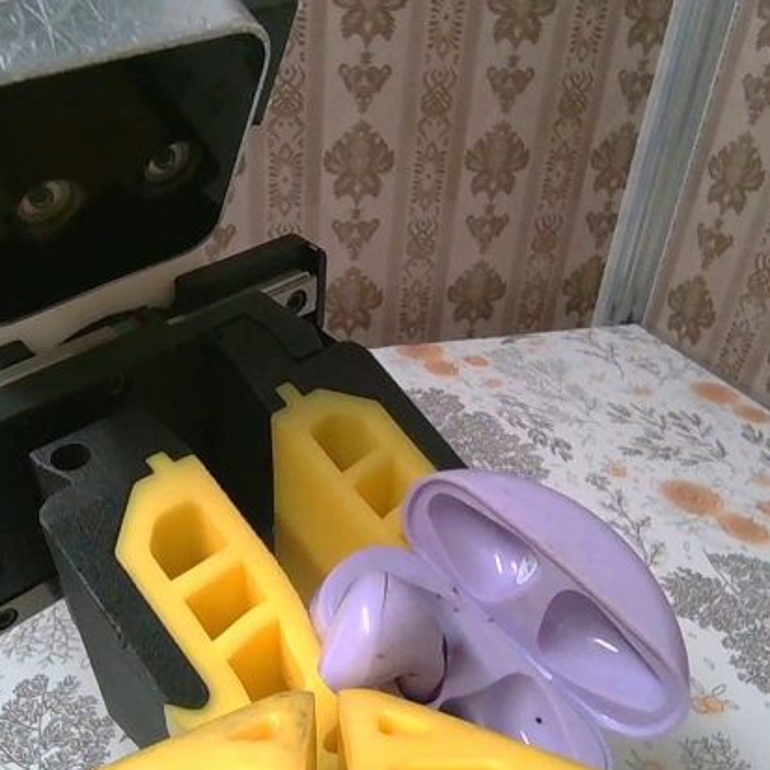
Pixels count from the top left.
sideways alignment to the earbud at (383, 638): right: 0.3 inches
wrist frame vert delta from the tool axis to the earbud at (383, 638): up: 0.4 inches
